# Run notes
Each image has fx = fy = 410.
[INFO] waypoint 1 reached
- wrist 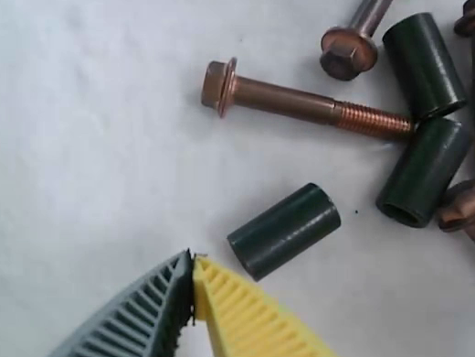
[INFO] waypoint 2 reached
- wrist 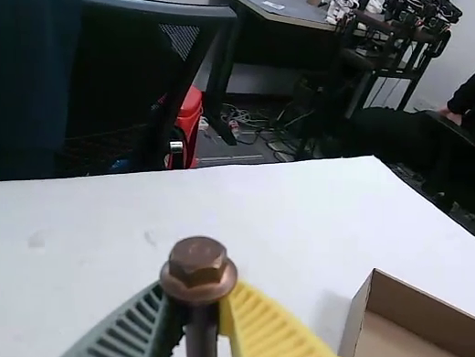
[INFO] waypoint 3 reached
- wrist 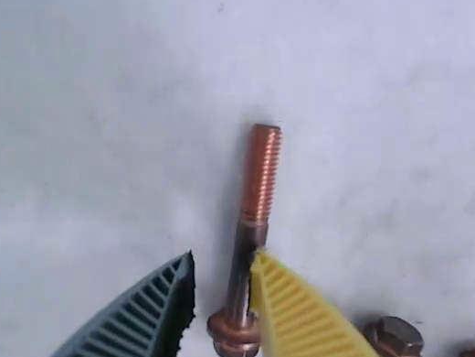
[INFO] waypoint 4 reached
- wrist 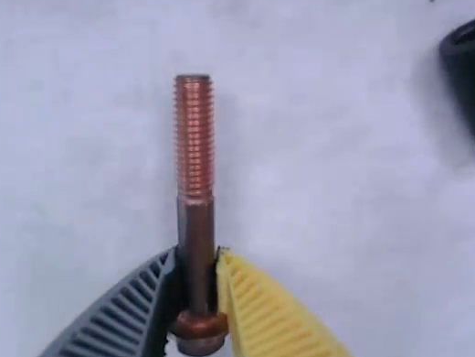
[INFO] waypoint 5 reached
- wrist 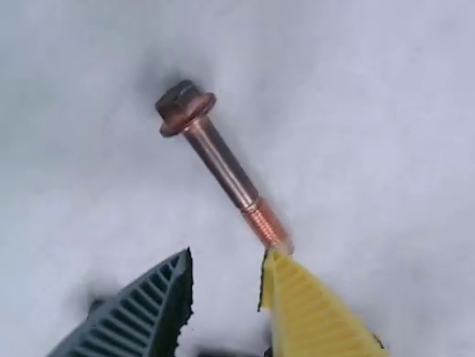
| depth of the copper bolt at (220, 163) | 14.3 cm |
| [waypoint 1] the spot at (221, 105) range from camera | 14.7 cm |
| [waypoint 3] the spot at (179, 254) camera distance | 13.4 cm |
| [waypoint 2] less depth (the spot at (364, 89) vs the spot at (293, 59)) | the spot at (364, 89) |
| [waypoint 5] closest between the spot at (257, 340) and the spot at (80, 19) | the spot at (80, 19) |
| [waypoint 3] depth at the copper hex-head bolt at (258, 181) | 12.4 cm |
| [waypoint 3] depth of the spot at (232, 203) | 13.2 cm |
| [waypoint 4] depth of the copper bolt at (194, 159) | 10.7 cm |
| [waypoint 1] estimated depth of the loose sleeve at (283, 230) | 13.5 cm |
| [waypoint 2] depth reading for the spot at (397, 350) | 47.1 cm |
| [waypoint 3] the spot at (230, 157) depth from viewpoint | 12.8 cm |
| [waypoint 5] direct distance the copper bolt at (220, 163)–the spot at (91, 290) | 8.7 cm |
